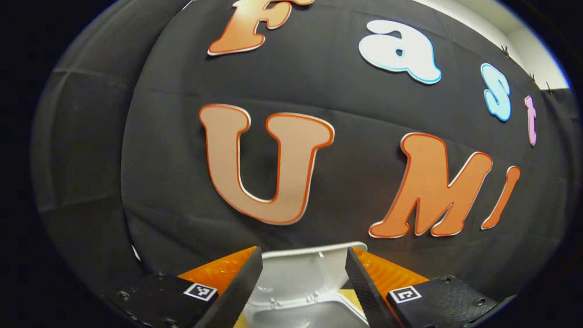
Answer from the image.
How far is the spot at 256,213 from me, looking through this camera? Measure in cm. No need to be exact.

approx. 46 cm

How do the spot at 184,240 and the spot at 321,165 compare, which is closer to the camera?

the spot at 321,165

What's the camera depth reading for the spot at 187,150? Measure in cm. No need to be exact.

approx. 45 cm

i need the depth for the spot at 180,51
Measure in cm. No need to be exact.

approx. 38 cm

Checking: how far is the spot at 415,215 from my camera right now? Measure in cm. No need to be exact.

approx. 39 cm

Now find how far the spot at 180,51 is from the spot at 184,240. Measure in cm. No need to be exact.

approx. 70 cm

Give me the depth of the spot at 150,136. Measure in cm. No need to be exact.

approx. 42 cm

